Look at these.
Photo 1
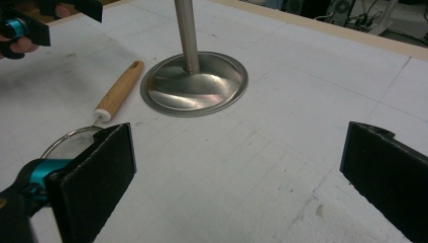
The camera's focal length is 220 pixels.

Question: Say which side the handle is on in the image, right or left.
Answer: left

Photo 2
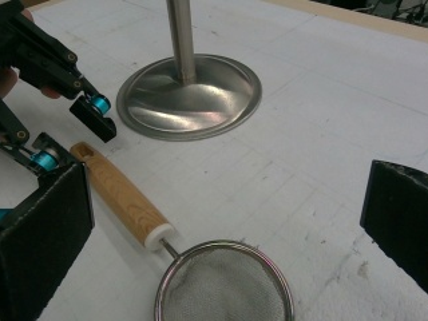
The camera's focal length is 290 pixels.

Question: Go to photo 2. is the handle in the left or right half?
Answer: left

